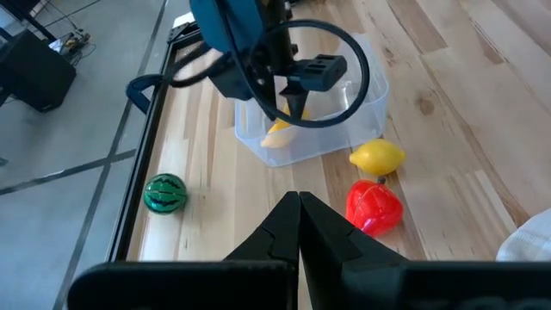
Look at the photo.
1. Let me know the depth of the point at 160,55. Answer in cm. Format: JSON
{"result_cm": 282.3}
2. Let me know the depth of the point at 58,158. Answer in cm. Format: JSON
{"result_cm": 245.1}
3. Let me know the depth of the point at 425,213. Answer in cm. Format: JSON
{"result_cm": 30.6}
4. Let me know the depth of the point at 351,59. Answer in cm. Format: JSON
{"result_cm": 47.8}
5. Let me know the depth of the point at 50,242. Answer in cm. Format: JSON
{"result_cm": 189.9}
